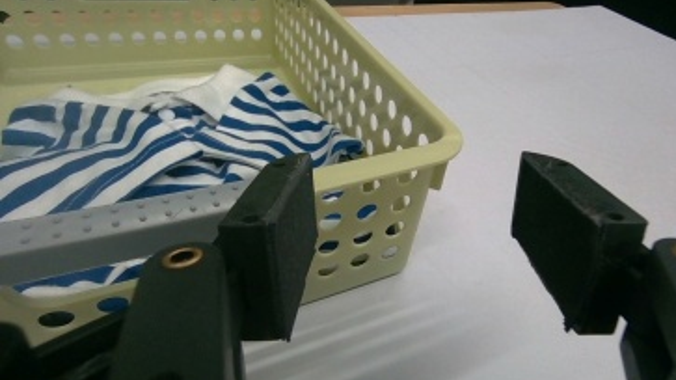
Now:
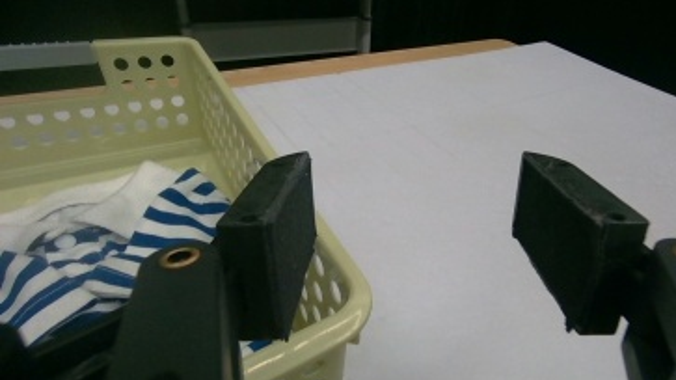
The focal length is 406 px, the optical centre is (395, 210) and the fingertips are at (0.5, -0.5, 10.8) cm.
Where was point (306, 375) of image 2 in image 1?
[393, 209]
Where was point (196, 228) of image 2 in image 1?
[275, 118]
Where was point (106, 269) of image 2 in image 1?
[205, 136]
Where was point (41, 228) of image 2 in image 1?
[147, 100]
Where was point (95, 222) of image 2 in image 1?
[192, 101]
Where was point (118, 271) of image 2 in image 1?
[215, 138]
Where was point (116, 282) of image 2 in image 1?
[213, 146]
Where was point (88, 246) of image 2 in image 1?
[184, 122]
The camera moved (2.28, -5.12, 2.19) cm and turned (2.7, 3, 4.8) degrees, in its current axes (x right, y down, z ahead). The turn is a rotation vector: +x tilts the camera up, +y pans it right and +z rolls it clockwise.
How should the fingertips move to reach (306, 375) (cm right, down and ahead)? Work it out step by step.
Same point in image 1: (393, 209)
Lens distortion: small
With the camera's turn undone = (393, 209) rotated by (-2.7, -3, -4.8) degrees = (372, 229)
Parallax in y = 229 - 375 = -146 px
Pixels from centre = 229 - 210 = 19 px
Depth = (focal length * move down - pixels from centre * move ahead) / parallax = (406 * (-5.12) - 19 * 2.19) / (-146) = (-2078.72 - 41.61) / (-146) = -2120.33 / (-146) = 14.5 cm
Right of the camera = (x - centre x) * depth / focal length = (306 - 395) * 14.5 / 406 = -3.2 cm
Down from the camera = (y - centre y) * depth / focal length = (375 - 210) * 14.5 / 406 = 5.9 cm
From the fingertips = (right, down, depth) - fingertips = (-3.2, 5.9, 14.5) - (0.5, -0.5, 10.8) = (-3.7, 6.4, 3.7) cm
Would the fingertips close on that exact spot? no
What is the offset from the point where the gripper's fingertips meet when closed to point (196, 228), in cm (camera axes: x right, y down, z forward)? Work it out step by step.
Same point in image 1: (275, 118)
Lens distortion: small
With the camera's turn undone = (275, 118) rotated by (-2.7, -3, -4.8) degrees = (246, 148)
Parallax in y = 148 - 228 = -80 px
Pixels from centre = 148 - 210 = -62 px
Depth = (focal length * move down - pixels from centre * move ahead) / parallax = (406 * (-5.12) - (-62) * 2.19) / (-80) = (-2078.72 - (-135.78)) / (-80) = -1942.94 / (-80) = 24.3 cm
Right of the camera = (x - centre x) * depth / focal length = (196 - 395) * 24.3 / 406 = -11.9 cm
Down from the camera = (y - centre y) * depth / focal length = (228 - 210) * 24.3 / 406 = 1.1 cm
From the fingertips = (right, down, depth) - fingertips = (-11.9, 1.1, 24.3) - (0.5, -0.5, 10.8) = (-12.4, 1.6, 13.5) cm
Would the fingertips close on that exact spot? no
